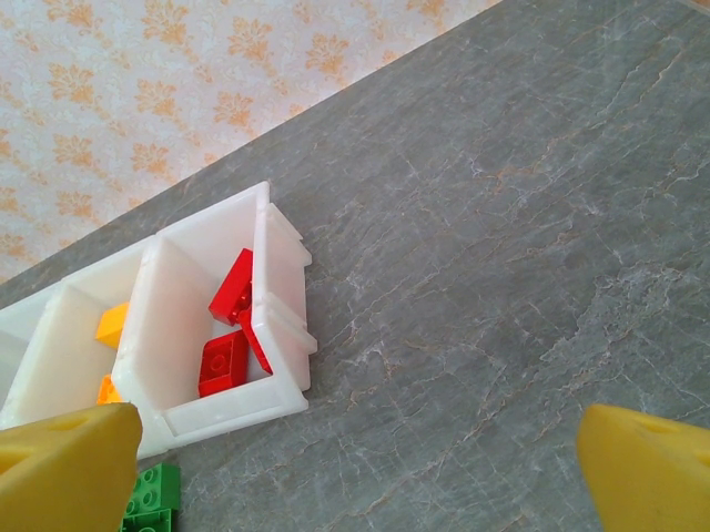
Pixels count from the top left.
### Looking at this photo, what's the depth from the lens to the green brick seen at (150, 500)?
About 30.8 cm

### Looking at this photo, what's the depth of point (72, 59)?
About 50.1 cm

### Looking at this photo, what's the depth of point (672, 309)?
About 24.8 cm

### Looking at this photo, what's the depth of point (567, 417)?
About 24.1 cm

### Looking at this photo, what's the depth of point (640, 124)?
About 32.7 cm

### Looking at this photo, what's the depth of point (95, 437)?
About 7.8 cm

